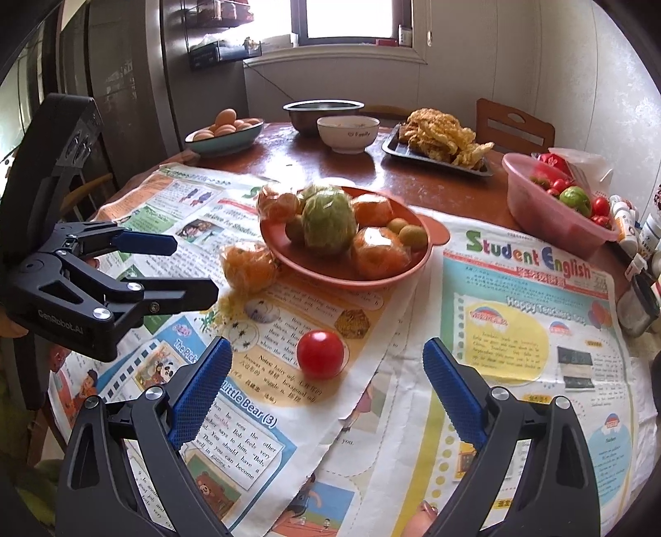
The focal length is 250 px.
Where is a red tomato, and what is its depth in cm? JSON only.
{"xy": [320, 354], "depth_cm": 13.6}
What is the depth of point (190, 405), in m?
0.07
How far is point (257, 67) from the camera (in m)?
0.95
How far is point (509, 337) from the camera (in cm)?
15.6
